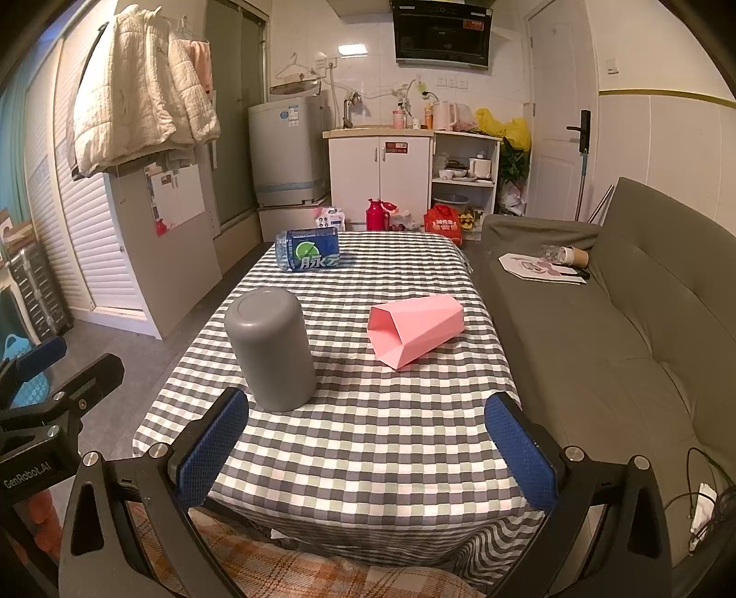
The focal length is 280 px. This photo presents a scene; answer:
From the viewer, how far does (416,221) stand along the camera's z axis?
6.406ft

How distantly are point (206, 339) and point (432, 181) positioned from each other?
1899mm

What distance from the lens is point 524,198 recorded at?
6.351 feet

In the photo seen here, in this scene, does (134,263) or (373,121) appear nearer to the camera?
(134,263)

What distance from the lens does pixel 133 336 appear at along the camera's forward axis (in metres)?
1.114

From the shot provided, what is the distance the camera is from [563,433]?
0.408m

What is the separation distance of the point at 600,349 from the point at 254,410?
798 millimetres

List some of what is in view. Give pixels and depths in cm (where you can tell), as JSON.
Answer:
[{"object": "washing machine", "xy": [285, 152], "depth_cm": 168.8}, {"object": "white cabinet", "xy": [379, 168], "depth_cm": 179.9}, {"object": "cream quilted jacket", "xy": [138, 88]}, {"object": "lime label", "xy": [309, 251], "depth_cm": 46.8}]

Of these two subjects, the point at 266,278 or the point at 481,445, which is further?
the point at 266,278

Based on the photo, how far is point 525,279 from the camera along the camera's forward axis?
2.862 feet

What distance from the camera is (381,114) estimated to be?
189.1 cm

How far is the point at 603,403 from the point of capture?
1.415ft

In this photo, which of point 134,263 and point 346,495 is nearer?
point 346,495

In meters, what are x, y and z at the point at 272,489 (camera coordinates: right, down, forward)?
(-0.077, 0.145, 0.185)

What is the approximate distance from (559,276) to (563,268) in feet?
0.306

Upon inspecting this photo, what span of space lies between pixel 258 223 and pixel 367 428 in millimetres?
2138

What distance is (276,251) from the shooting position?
18.45 inches

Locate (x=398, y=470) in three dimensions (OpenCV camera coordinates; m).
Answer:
(0.025, 0.131, 0.202)
